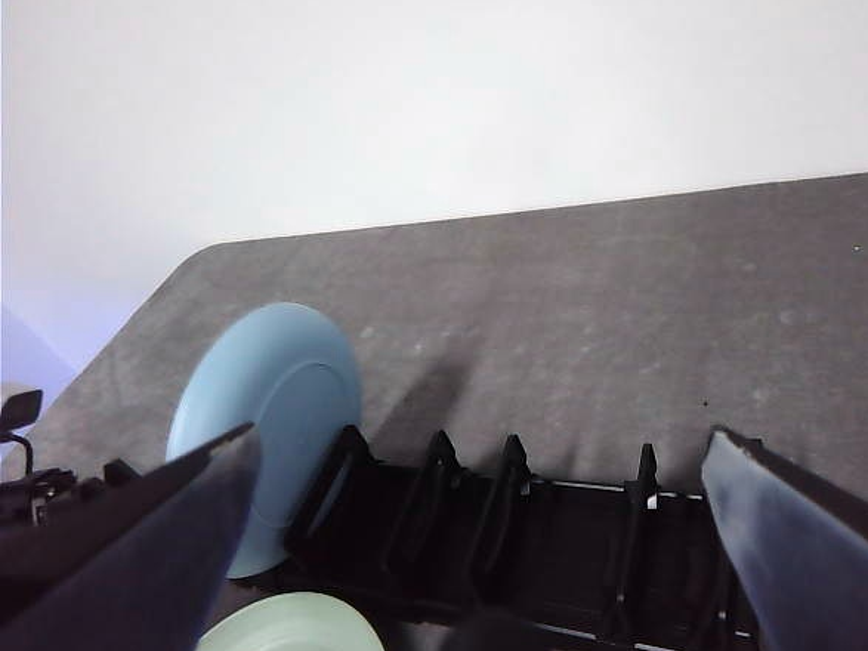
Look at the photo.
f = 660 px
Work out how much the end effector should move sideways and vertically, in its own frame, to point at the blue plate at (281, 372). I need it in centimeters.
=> left by 13.5 / down by 12.7
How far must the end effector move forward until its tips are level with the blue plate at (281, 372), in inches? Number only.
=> 11.3
